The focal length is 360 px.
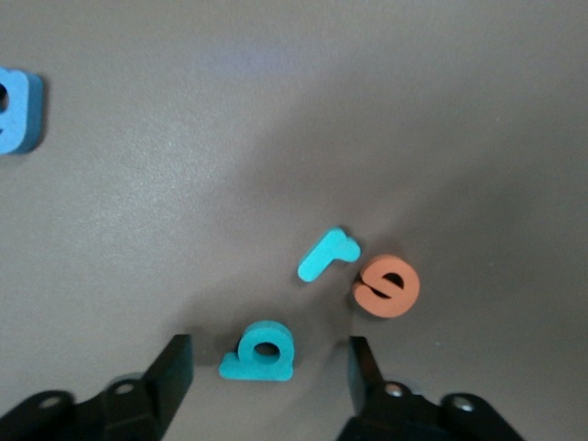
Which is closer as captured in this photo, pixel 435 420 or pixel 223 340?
pixel 435 420

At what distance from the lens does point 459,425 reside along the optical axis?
0.307 ft

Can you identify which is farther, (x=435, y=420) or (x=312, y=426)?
(x=312, y=426)

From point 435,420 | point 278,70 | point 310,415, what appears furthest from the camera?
point 310,415

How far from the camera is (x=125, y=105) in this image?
0.482ft

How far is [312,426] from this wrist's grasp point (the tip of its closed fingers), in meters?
0.042

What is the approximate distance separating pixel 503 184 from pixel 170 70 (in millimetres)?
147

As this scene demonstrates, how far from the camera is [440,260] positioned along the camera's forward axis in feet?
0.510

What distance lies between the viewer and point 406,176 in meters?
0.150

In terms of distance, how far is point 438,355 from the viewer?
0.531 feet

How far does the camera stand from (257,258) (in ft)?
0.512

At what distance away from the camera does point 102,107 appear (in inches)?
5.80

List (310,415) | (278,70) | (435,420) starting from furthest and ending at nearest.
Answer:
(310,415) > (278,70) > (435,420)

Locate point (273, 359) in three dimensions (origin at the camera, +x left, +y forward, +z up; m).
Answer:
(0.010, 0.157, -0.061)

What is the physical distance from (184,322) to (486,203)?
0.143 m

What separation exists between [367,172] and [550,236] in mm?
85

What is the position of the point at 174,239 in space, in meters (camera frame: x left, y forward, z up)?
(0.053, 0.155, -0.008)

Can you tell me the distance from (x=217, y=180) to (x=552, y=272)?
0.500 feet

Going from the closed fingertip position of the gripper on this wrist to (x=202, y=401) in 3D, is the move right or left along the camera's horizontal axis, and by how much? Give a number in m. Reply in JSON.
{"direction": "left", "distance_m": 0.033}

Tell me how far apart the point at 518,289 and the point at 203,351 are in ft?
0.475

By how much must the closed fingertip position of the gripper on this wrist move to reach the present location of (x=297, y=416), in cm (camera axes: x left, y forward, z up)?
(-1.1, 0.3, -3.2)

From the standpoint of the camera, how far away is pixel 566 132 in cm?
14.7

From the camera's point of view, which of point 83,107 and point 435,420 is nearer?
point 435,420

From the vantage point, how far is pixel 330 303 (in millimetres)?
159

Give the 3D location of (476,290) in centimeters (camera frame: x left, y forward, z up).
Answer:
(-8.0, 15.7, -3.1)

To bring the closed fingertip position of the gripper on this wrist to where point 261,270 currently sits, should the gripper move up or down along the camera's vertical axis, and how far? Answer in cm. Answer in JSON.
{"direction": "up", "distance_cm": 3.8}

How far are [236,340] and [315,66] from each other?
0.124 meters
